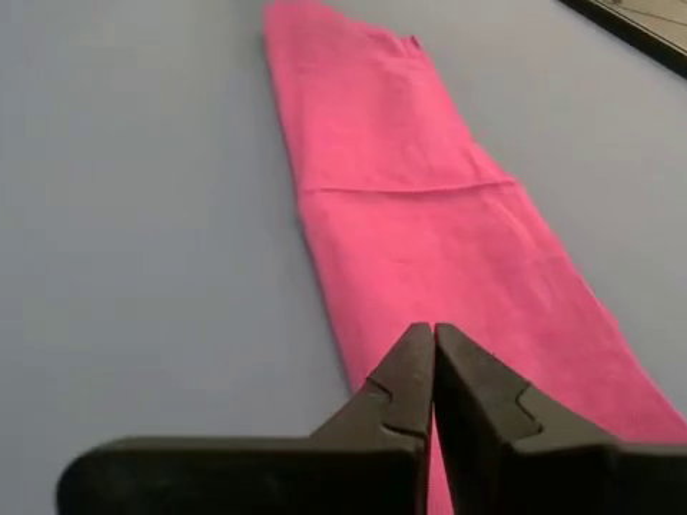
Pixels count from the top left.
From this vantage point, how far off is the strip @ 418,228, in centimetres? 24.2 centimetres
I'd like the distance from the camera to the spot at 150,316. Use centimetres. 19.0 centimetres
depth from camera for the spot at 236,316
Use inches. 7.6 inches
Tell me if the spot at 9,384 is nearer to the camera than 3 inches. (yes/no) no
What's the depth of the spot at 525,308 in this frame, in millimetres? 209 millimetres
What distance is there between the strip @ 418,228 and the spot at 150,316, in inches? 5.2 inches
